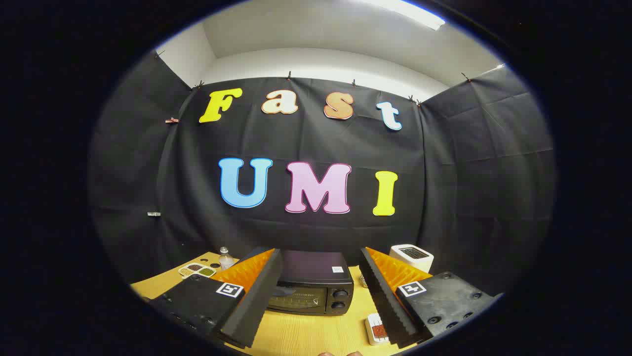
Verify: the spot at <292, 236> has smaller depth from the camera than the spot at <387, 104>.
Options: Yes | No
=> Yes
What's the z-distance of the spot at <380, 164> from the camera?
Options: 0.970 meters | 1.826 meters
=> 0.970 meters
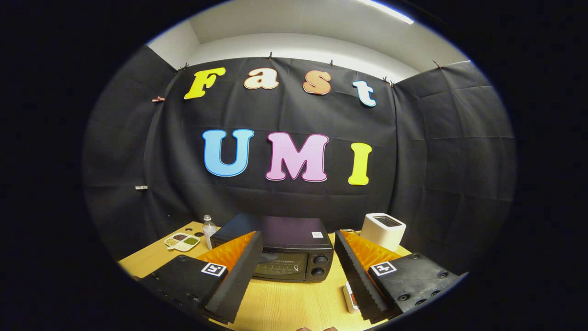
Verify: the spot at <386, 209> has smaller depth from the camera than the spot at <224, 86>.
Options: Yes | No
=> No
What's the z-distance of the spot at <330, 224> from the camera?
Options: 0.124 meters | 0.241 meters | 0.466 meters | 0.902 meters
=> 0.902 meters
